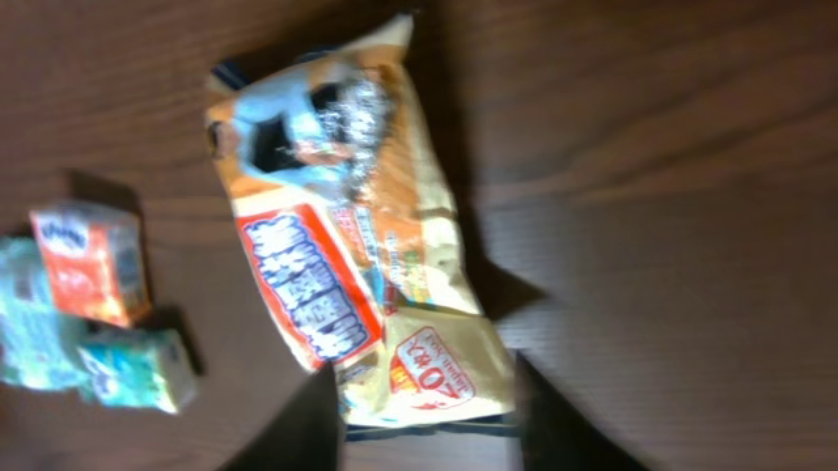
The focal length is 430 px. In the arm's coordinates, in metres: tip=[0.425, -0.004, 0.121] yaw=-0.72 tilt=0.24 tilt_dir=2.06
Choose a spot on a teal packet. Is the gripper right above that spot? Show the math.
Teal packet: at (135, 359)
Spot straight below the gripper: (476, 217)
Gap right in the image ≈ -0.215 m
Gap up in the image ≈ -0.106 m
Image right, in the arm's axes = (cos(yaw), sin(yaw)) = (cos(-0.72), sin(-0.72)) = (0.752, -0.659)
Image up, in the arm's axes = (-sin(yaw), cos(yaw)) = (0.659, 0.752)
Move = gap right × image right + gap up × image up = -0.215 × (0.752, -0.659) + (-0.106) × (0.659, 0.752) = (-0.232, 0.062) m
New position = tip + move = (0.425, -0.004) + (-0.232, 0.062) = (0.193, 0.058) m
Distance to move = √((-0.232)² + 0.062²) = 0.240 m
Lined up (within 0.02 m)? 0.240 ≥ 0.02, so no
